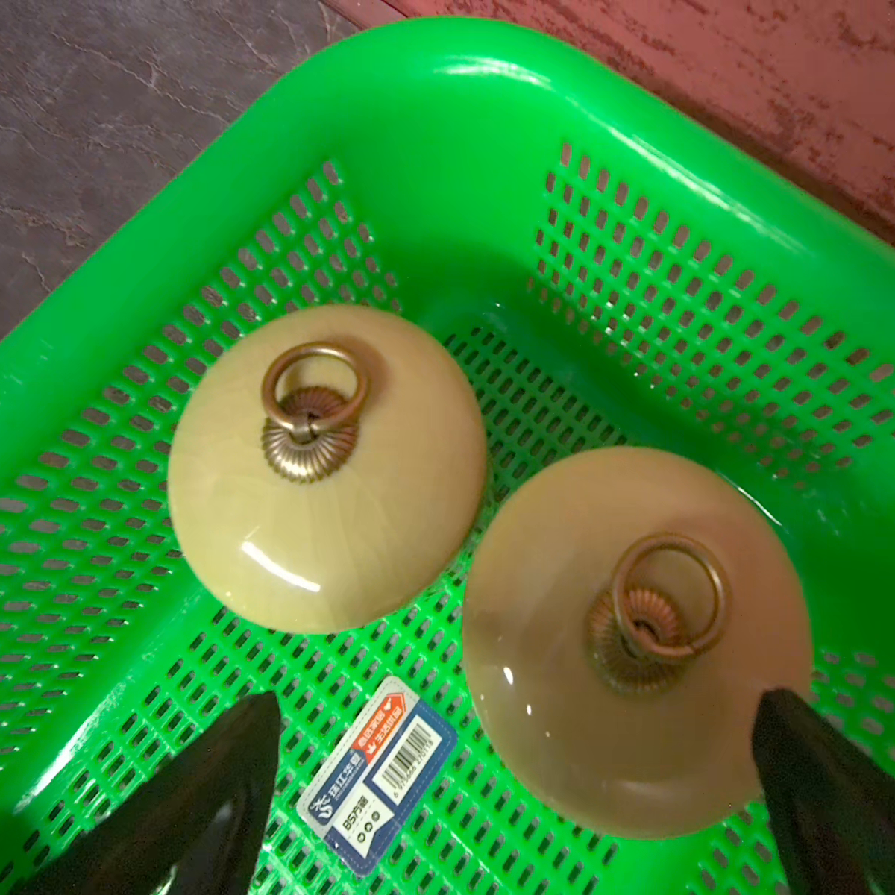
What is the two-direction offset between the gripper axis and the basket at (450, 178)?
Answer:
2 cm to the left; 9 cm up.
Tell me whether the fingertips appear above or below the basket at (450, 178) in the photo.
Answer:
Below.
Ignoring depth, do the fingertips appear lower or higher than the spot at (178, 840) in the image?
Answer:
Higher.
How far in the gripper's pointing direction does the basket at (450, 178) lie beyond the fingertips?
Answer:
~14 cm.
